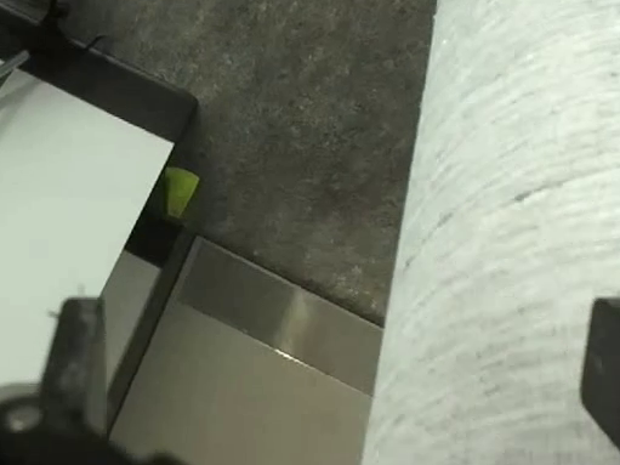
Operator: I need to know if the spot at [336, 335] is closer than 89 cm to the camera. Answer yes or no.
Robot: No.
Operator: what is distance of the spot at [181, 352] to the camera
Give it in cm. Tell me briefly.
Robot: Relative to the camera, the spot at [181, 352] sits at a depth of 204.0 cm.
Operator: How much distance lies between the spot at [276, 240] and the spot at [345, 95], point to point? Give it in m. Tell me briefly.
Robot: The estimated distance from the spot at [345, 95] to the spot at [276, 240] is 0.473 m.
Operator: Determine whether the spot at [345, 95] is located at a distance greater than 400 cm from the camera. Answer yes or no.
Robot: No.
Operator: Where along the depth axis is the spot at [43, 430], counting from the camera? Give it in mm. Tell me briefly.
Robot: In camera coordinates, the spot at [43, 430] has a depth of 109 mm.
